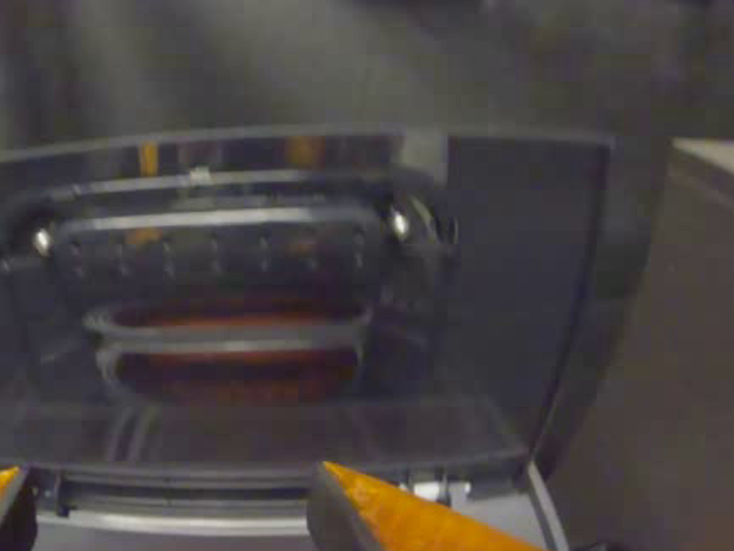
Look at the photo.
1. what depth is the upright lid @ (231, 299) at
approx. 24.9 centimetres
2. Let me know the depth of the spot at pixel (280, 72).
approx. 42.6 centimetres
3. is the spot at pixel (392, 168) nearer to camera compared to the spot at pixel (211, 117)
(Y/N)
Y
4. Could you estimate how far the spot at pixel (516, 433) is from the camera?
approx. 32.9 centimetres
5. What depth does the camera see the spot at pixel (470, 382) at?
approx. 30.6 centimetres
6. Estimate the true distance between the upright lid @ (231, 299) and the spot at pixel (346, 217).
approx. 7.0 centimetres
